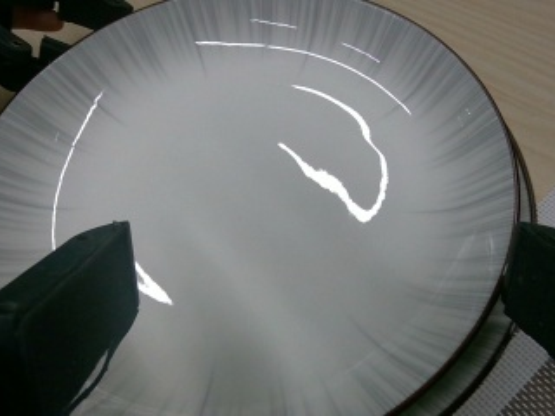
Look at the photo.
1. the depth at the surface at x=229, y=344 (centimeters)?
Close to 14.1 cm.
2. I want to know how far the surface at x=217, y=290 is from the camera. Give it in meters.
Roughly 0.152 m.
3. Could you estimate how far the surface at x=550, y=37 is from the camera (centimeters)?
Somewhere near 20.2 cm.
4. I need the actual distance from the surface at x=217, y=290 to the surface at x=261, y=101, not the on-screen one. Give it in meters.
approx 0.095 m
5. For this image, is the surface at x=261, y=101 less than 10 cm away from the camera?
no
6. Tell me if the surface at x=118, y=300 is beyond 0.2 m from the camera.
no
